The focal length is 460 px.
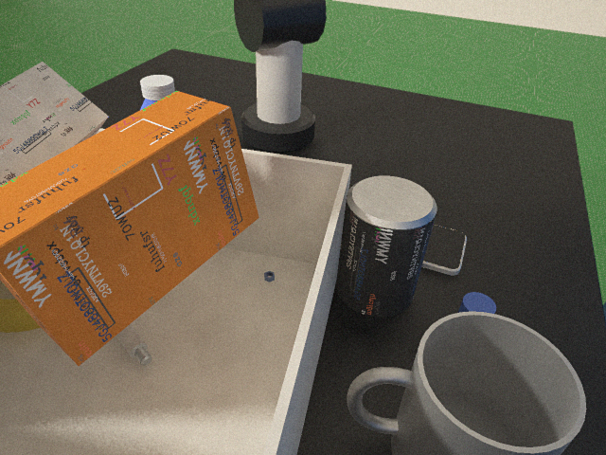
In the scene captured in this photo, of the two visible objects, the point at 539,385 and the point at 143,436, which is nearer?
the point at 539,385

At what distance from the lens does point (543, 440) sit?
0.29 metres

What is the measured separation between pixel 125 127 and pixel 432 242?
329mm

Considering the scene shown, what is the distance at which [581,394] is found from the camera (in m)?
0.26

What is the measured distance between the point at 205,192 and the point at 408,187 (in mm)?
172

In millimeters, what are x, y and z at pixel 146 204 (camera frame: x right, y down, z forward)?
(-96, -14, 282)

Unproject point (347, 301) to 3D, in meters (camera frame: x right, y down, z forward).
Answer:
(0.041, 0.068, 0.419)

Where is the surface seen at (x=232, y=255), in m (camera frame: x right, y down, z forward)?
(-0.072, 0.029, 0.472)

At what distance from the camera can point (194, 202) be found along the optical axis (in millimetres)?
312

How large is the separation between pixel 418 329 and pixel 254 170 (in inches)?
8.07

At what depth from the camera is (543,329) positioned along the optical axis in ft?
1.36

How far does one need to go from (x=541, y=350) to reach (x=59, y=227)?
0.957 feet

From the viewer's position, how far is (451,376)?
34.0cm

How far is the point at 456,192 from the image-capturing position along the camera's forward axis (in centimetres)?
58.6

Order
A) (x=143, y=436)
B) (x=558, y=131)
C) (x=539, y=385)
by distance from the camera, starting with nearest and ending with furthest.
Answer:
(x=539, y=385)
(x=143, y=436)
(x=558, y=131)

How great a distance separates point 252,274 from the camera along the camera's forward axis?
452mm

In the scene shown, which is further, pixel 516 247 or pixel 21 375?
pixel 516 247

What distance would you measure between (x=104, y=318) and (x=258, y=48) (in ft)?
1.30

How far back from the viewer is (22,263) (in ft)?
0.78

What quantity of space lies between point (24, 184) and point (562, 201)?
582mm

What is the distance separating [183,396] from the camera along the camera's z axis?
0.35 metres

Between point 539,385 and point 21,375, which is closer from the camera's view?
point 539,385

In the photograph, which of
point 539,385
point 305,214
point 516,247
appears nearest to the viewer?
point 539,385
